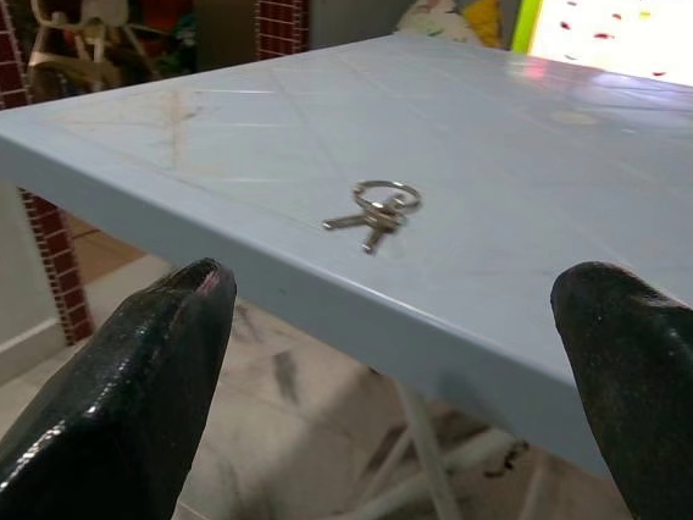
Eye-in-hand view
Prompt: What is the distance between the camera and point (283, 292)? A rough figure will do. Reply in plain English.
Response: Relative to the camera, point (283, 292) sits at a depth of 0.25m.

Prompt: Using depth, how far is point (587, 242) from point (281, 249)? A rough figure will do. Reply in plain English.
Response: In the real scene, point (587, 242) and point (281, 249) are separated by 0.16m, point to point.

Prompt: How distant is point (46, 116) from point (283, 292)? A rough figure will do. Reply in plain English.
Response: The segment joining point (283, 292) and point (46, 116) has a length of 0.28m.

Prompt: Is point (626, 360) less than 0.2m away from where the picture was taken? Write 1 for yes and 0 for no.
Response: 1

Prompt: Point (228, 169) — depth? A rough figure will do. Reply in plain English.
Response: The estimated depth of point (228, 169) from the camera is 0.32m.

